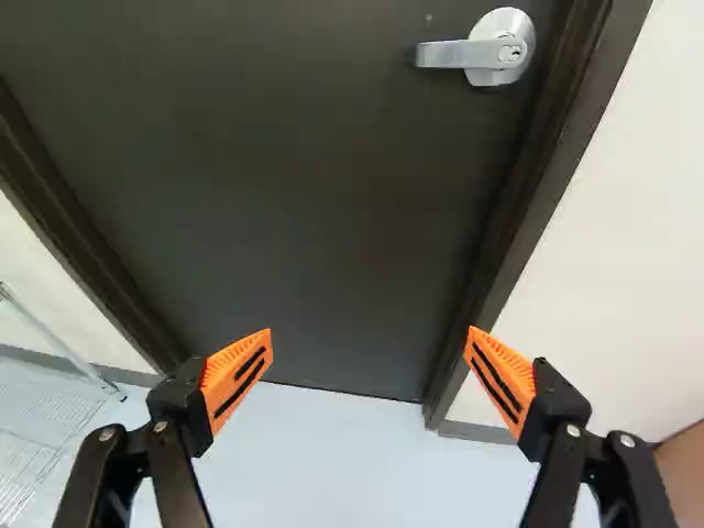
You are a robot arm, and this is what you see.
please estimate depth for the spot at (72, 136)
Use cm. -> 50.9 centimetres
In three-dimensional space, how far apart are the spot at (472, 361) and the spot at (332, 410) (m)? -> 0.860 metres
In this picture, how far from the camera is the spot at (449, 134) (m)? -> 0.403 metres
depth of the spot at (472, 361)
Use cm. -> 17.4 centimetres
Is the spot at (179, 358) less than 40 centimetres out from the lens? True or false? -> false
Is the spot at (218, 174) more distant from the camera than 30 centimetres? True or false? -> true
